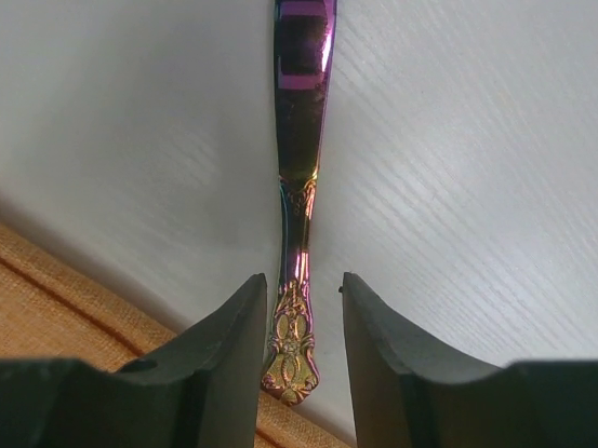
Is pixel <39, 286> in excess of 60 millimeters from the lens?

Yes

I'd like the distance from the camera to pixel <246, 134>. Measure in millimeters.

157 millimeters

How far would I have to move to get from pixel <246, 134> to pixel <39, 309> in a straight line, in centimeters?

10.3 centimeters

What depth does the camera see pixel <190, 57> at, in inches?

5.8 inches

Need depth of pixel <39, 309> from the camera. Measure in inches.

6.3 inches

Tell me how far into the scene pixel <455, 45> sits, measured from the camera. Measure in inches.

5.8 inches

